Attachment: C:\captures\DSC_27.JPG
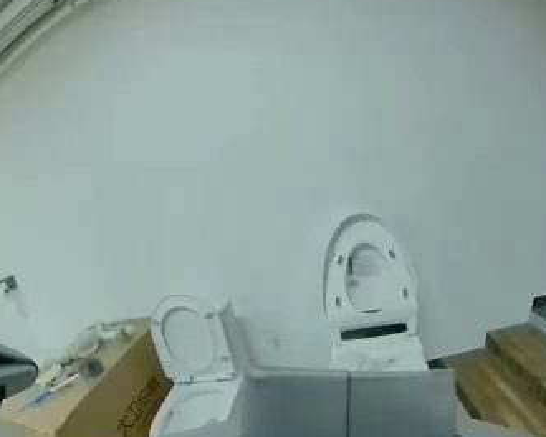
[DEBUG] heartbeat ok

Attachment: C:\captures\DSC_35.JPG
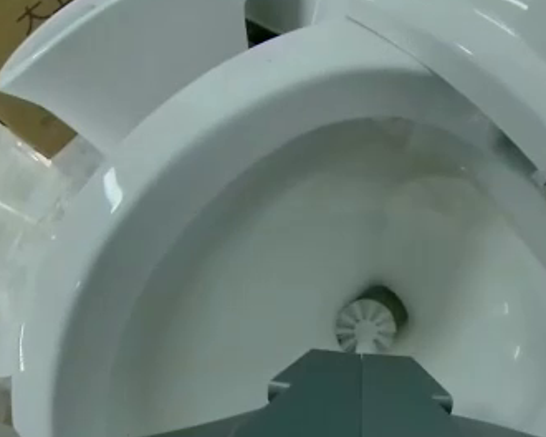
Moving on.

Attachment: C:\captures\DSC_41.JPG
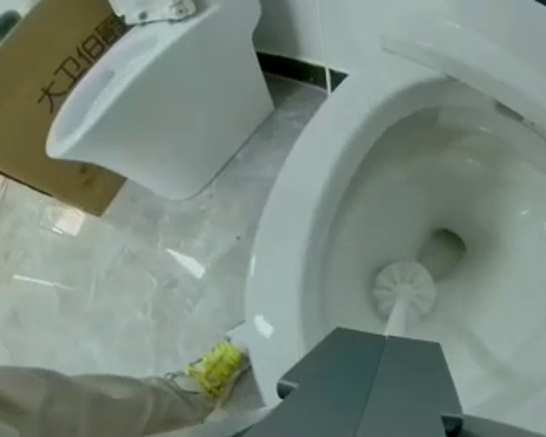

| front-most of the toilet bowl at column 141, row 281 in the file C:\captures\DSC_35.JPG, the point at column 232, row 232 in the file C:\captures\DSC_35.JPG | The toilet bowl at column 141, row 281 in the file C:\captures\DSC_35.JPG. |
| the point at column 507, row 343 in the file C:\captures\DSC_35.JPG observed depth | 5.8 inches. |
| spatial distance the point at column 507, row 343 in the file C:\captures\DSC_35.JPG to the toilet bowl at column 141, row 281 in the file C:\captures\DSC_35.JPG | 11.9 inches. |
